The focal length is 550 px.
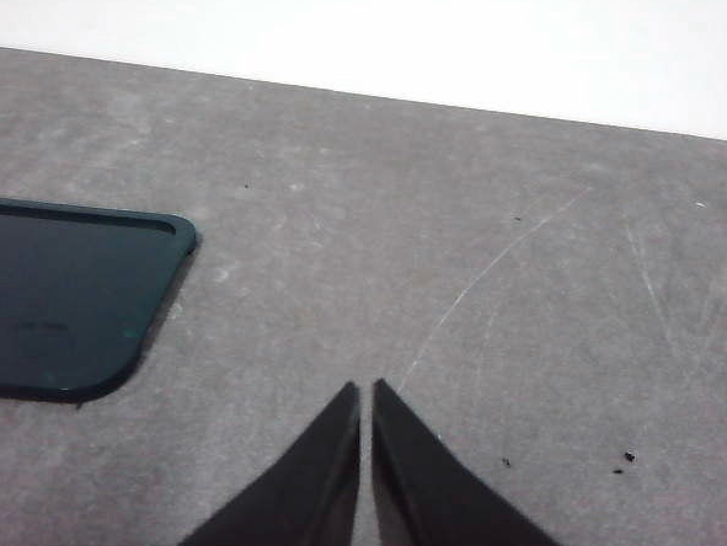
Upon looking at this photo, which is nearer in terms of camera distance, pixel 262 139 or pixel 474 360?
pixel 474 360

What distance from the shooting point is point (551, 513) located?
236 mm

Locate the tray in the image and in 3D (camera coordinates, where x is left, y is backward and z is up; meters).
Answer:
(46, 299), at (0.171, -0.301, -0.014)

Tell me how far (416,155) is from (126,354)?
0.351 m

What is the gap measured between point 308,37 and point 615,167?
1.194ft

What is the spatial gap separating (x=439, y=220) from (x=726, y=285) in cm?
21.4

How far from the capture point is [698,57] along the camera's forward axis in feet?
2.061

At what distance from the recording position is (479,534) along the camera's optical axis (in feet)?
0.225

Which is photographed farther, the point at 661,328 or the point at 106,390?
the point at 661,328

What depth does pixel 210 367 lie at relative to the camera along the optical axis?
0.280m

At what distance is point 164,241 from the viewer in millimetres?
359

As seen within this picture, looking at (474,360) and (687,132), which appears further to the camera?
(687,132)

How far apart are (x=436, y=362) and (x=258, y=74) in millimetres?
477

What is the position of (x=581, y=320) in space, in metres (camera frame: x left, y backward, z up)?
(-0.137, -0.351, -0.030)

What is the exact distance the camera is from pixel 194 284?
0.333 m

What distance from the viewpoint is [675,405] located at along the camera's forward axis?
0.299 meters

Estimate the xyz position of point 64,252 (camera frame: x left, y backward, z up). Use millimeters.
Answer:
(181, -337, 12)

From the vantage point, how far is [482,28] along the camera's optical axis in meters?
0.617
